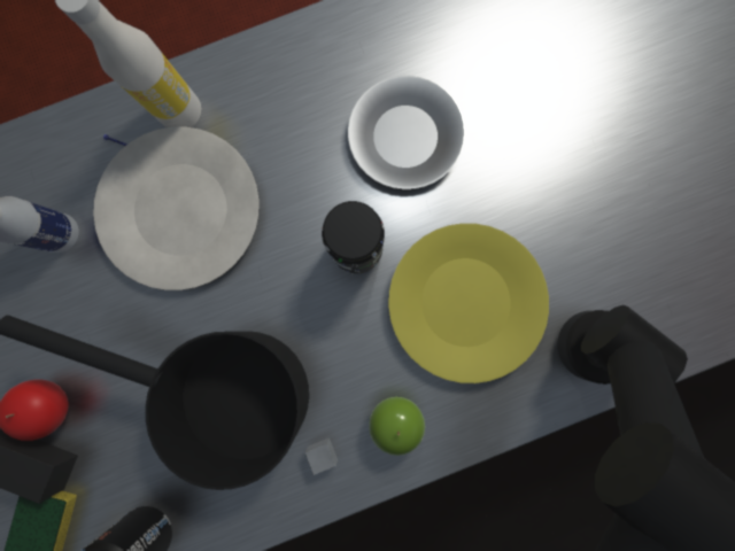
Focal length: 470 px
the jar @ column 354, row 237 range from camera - 49.0 centimetres
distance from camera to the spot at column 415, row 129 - 63.6 centimetres
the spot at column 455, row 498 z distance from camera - 119.2 centimetres
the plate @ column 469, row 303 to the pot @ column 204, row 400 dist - 36.2 centimetres
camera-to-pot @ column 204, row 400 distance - 60.9 centimetres
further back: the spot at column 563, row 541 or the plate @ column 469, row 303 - the spot at column 563, row 541
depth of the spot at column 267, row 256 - 62.8 centimetres
